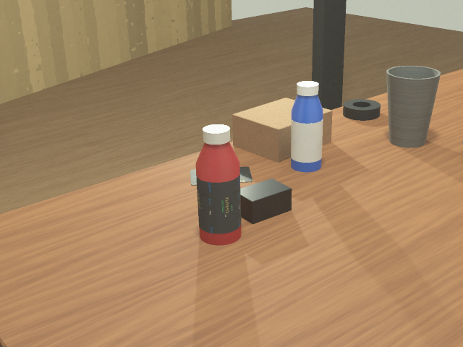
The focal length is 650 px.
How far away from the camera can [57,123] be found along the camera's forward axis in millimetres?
3709

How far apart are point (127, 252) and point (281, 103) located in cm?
42.9

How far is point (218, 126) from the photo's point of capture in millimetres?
715

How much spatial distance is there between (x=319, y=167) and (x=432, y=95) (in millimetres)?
208

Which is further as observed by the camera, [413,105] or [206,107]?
[206,107]

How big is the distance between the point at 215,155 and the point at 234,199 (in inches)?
2.28

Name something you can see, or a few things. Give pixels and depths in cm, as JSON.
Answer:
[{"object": "cup", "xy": [410, 103], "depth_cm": 96.4}, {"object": "bottle", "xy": [307, 129], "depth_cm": 89.8}]

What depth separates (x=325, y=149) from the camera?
1.004 m

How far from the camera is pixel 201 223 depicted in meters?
0.742

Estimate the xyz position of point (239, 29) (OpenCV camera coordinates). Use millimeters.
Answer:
(71, -1353, 6063)

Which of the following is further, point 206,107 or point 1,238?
point 206,107

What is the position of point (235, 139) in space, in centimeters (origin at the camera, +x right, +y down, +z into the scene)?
(0.6, -5.4, 101.9)

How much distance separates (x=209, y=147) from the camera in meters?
0.706

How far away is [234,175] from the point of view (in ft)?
2.343

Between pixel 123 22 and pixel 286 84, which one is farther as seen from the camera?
pixel 123 22

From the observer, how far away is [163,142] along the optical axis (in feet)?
11.066

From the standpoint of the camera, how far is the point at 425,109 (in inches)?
38.18

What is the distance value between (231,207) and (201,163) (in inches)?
2.37
